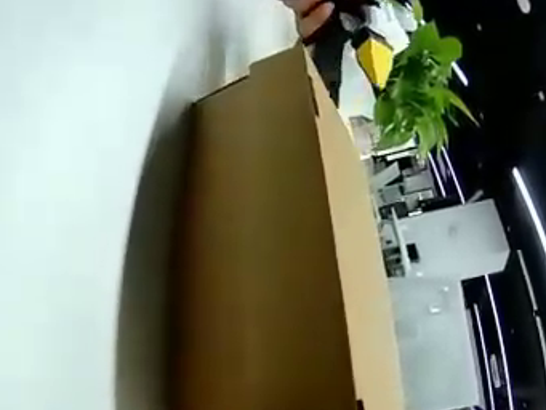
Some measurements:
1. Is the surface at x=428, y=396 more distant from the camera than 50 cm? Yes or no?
Yes
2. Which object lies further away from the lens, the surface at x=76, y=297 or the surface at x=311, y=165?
surface at x=311, y=165
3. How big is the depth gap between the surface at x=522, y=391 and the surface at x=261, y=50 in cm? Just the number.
333.5
